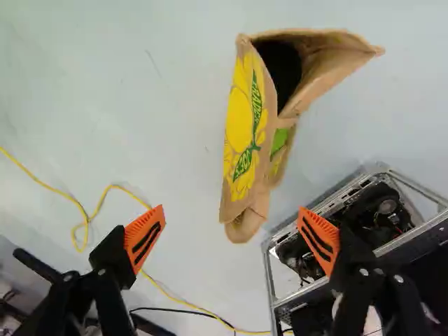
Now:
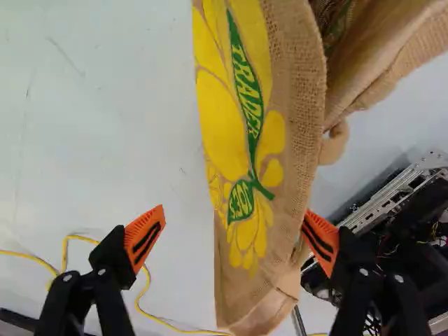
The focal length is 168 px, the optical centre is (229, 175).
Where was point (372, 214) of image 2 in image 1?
[333, 203]
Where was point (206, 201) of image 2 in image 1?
[217, 176]
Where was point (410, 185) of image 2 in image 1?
[361, 184]
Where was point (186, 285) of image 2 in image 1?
[185, 249]
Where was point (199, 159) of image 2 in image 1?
[219, 143]
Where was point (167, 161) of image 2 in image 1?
[198, 141]
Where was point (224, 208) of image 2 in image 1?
[231, 173]
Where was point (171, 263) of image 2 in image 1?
[179, 225]
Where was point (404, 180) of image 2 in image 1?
[357, 181]
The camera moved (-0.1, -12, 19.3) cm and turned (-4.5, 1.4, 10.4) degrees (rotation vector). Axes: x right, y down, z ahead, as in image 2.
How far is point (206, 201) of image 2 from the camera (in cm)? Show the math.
Same point in image 1: (217, 176)
Lens distortion: small
With the camera's turn undone = (217, 176) rotated by (4.5, -1.4, -10.4) degrees = (212, 165)
Disparity in y = 165 - 201 = -36 px
Pixels from centre = 165 - 175 = -10 px
Depth = (focal length * move down - pixels from centre * move ahead) / disparity = (168 * (-12) - (-10) * 19.3) / (-36) = (-2016 - (-193)) / (-36) = -1823 / (-36) = 50.6 cm
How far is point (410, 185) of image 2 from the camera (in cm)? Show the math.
Same point in image 1: (361, 184)
Lens distortion: too large to triangulate
Depth by eye ≈ 39.8 cm
